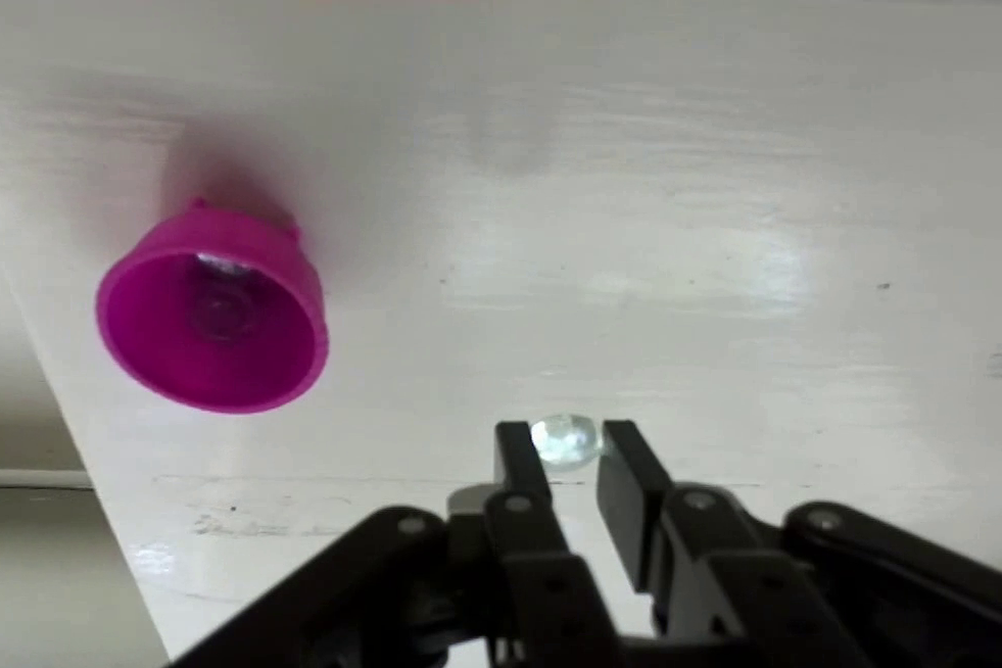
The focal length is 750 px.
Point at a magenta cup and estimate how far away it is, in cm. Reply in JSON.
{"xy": [216, 362], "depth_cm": 22.4}
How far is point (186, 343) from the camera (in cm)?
22.2
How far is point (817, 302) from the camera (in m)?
0.236
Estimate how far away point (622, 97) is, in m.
0.188
